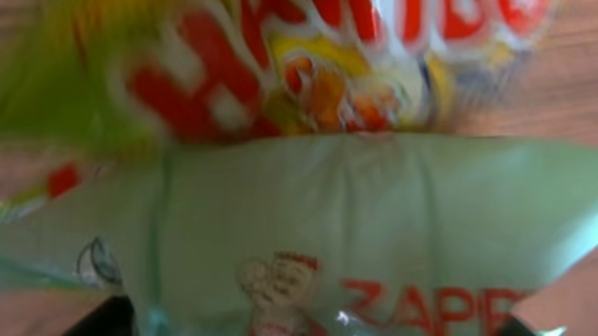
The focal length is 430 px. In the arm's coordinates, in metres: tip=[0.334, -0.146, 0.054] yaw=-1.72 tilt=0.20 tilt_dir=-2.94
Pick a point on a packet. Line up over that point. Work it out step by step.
Packet: at (331, 249)
Where the gripper would land: (281, 113)
Offset right in the image ≈ 0.006 m
Offset up in the image ≈ 0.021 m (as if seen from straight overhead; perspective puts the point's pixel below the landing spot)
Image right, in the arm's axes = (cos(yaw), sin(yaw)) = (cos(-1.72), sin(-1.72)) = (-0.149, -0.989)
Image up, in the arm's axes = (-sin(yaw), cos(yaw)) = (0.989, -0.149)
Move = offset right · image right + offset up · image up = 0.006 · (-0.149, -0.989) + 0.021 · (0.989, -0.149) = (0.020, -0.009) m
Goal = tip + move = (0.334, -0.146) + (0.020, -0.009) = (0.354, -0.155) m
Distance to move = √(0.020² + (-0.009)²) = 0.022 m
Lined up to begin with (within 0.02 m)? 0.022 ≥ 0.02, so no
